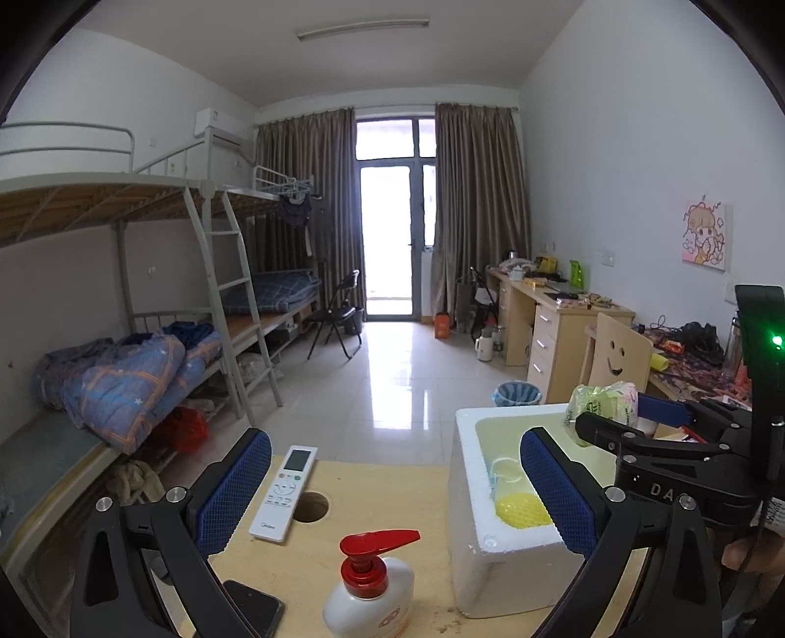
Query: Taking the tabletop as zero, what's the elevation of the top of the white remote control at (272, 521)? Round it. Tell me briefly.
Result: It reaches 2cm.
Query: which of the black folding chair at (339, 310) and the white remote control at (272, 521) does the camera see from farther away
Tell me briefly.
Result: The black folding chair, it's more distant.
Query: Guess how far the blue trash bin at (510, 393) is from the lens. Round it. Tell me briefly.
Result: Estimated at 163cm.
